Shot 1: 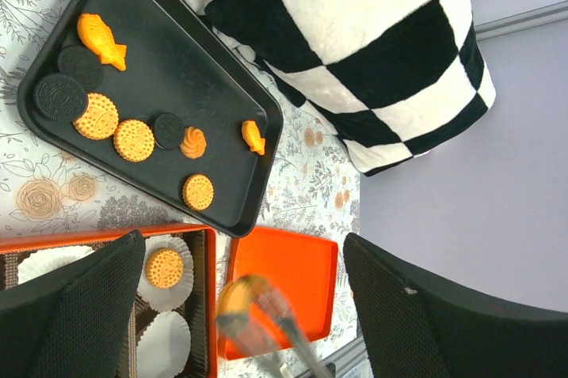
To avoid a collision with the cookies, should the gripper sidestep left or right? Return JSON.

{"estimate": "right"}

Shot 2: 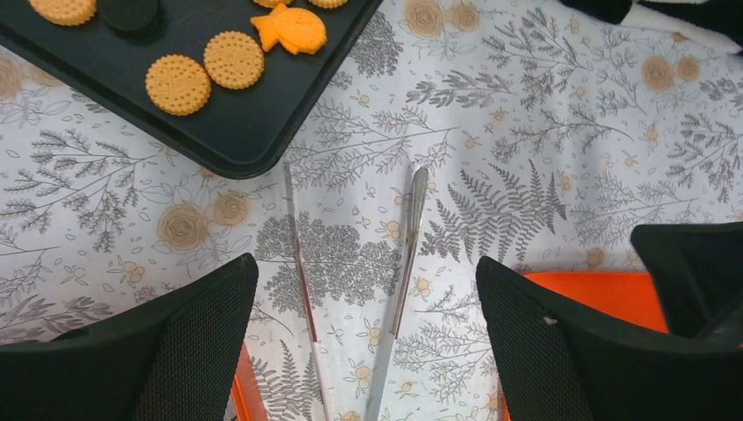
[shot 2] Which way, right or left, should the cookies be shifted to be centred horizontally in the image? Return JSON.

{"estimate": "right"}

